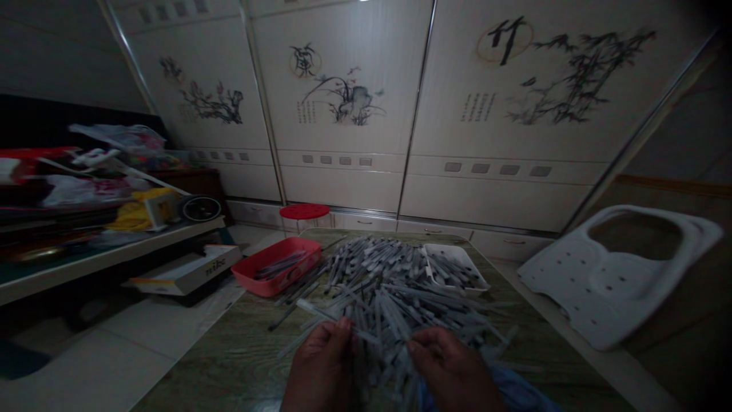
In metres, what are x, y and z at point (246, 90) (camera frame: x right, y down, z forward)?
(-0.775, -1.026, 1.169)

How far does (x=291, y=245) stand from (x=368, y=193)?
0.861m

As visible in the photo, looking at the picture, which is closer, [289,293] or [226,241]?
[289,293]

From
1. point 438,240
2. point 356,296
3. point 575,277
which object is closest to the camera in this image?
point 356,296

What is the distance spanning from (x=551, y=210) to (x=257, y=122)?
2.071 m

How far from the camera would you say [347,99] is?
106.9 centimetres

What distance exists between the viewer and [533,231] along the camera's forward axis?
3.978ft

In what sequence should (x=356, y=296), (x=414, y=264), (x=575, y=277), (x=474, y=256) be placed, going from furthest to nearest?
(x=575, y=277) > (x=474, y=256) > (x=414, y=264) > (x=356, y=296)

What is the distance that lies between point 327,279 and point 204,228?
107.3cm

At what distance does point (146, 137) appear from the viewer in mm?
1300

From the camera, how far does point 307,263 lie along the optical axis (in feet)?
1.625

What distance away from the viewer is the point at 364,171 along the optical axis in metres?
1.276

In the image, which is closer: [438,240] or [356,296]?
[356,296]

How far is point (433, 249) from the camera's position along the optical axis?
604mm

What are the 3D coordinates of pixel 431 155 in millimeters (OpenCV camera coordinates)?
(382, -443, 1089)

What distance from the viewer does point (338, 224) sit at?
4.982ft

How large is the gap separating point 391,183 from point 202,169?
4.900 feet

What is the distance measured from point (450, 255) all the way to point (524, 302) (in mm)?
215

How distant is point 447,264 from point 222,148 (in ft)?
6.273

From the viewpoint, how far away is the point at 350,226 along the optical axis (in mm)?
1503

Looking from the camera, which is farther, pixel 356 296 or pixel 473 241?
pixel 473 241

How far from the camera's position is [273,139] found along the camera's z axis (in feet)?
4.372

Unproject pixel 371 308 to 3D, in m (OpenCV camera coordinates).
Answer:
(0.008, 0.268, 0.377)
